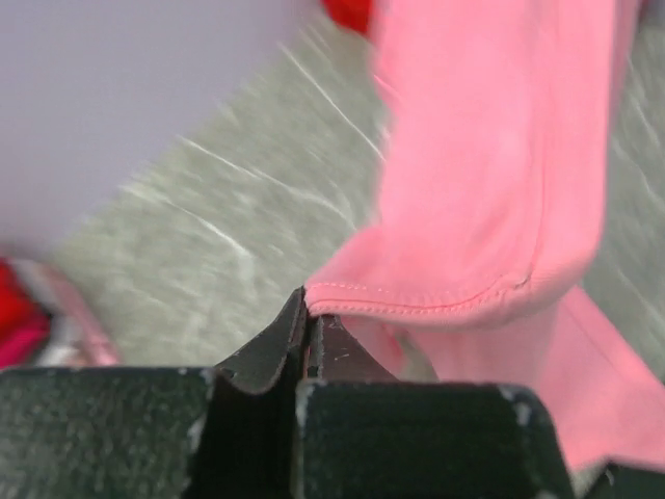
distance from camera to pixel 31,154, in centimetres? 53.9 cm
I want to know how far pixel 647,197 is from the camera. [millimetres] 462 mm
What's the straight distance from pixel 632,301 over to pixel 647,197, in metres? 0.134 m
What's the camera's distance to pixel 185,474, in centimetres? 3.2 cm
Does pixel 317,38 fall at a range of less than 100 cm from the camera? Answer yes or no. yes
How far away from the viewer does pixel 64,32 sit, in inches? 19.3 in
